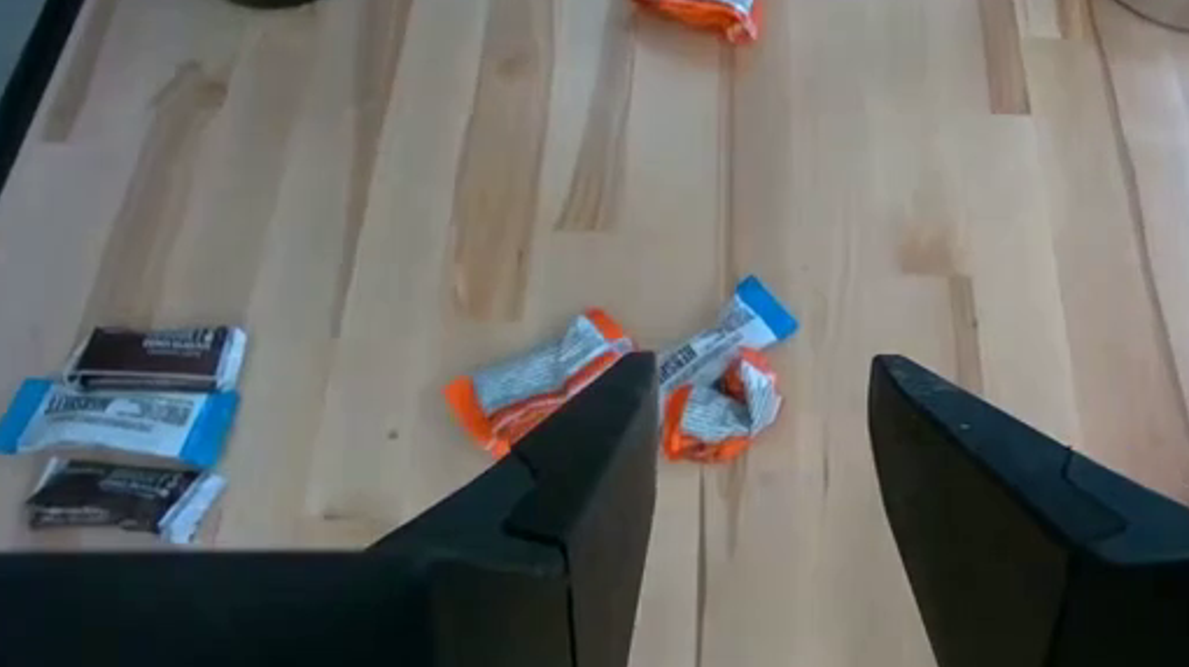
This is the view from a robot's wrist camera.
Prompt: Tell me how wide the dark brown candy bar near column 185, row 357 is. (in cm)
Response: 2.7 centimeters

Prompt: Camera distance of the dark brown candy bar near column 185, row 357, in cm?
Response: 34.2 centimeters

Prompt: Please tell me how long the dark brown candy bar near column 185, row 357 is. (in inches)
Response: 2.9 inches

